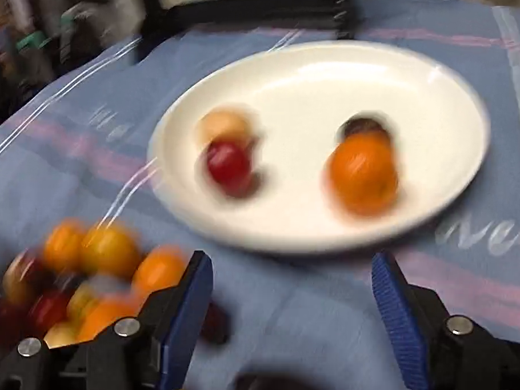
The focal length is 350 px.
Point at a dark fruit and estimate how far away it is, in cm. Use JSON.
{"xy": [227, 158], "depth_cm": 21.8}
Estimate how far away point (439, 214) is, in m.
0.207
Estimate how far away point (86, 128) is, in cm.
34.8
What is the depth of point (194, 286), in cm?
9.5
